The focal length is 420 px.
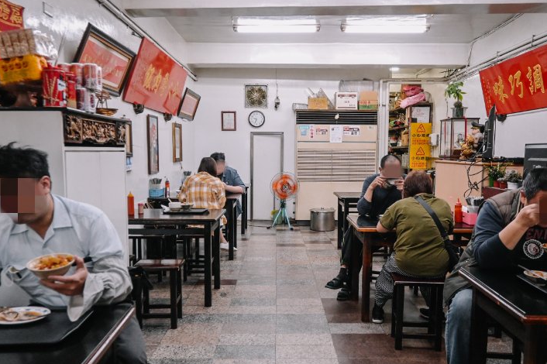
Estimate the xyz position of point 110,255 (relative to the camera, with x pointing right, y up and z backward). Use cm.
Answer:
(-73, -33, -190)

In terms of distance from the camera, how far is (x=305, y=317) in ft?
12.8

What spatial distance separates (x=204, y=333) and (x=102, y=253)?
6.35 feet

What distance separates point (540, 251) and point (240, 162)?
7.45 m

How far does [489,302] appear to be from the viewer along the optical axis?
2.03m

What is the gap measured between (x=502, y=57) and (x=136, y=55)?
526cm

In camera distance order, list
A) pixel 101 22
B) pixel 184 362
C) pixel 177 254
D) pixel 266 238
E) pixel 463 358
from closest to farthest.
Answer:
pixel 463 358
pixel 184 362
pixel 101 22
pixel 177 254
pixel 266 238

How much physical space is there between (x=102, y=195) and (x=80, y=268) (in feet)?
4.77

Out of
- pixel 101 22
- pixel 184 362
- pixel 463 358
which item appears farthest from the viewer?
pixel 101 22

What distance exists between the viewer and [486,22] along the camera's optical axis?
6558mm

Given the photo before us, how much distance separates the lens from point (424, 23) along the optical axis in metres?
6.65

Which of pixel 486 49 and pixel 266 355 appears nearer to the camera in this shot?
pixel 266 355

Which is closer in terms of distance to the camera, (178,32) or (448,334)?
(448,334)

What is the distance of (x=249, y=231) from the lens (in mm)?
8358

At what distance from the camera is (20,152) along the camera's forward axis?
5.72 feet

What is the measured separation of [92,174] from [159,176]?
3.91 meters

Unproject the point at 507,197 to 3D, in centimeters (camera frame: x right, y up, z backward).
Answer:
(139, -9, -245)

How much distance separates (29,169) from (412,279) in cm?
271

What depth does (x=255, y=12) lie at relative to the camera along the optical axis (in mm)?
5121

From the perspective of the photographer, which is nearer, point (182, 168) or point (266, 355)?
point (266, 355)

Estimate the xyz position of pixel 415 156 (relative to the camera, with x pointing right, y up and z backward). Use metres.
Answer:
(2.96, 0.54, -8.67)

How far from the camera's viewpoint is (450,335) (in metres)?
2.39

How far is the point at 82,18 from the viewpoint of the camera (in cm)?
405
